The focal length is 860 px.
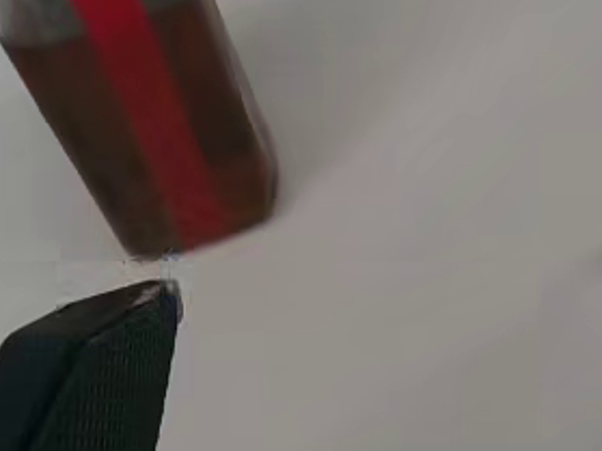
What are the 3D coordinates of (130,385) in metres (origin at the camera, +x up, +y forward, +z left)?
(-0.016, 0.088, 0.017)

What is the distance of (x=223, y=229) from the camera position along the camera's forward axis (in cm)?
20.8

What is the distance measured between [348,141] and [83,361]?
154 mm

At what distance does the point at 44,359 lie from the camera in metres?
0.077

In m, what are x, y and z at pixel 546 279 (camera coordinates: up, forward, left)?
(-0.012, 0.180, -0.053)

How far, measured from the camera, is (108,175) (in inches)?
7.40

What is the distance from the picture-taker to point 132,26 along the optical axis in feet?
0.542

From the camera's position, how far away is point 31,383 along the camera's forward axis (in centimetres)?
7.3

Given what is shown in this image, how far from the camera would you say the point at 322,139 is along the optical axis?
22.8 centimetres

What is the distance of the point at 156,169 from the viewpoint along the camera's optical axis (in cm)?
18.8

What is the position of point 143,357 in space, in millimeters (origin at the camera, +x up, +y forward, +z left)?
(-14, 92, 16)

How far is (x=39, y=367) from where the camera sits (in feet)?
0.248

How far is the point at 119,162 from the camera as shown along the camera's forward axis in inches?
7.29
